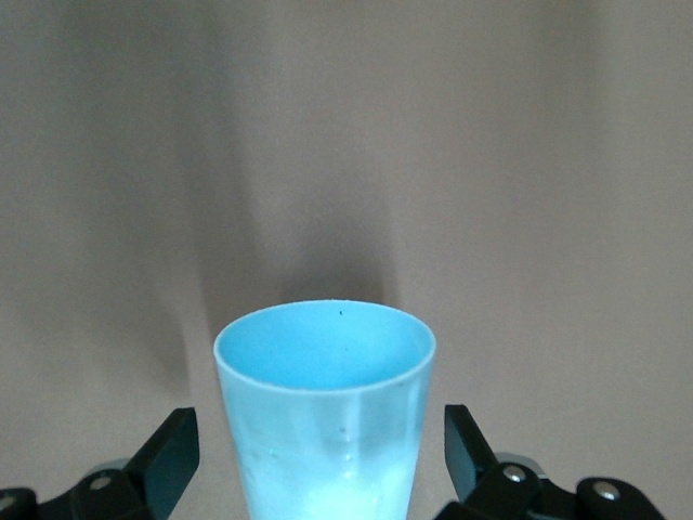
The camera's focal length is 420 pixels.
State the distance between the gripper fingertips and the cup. 15 millimetres.
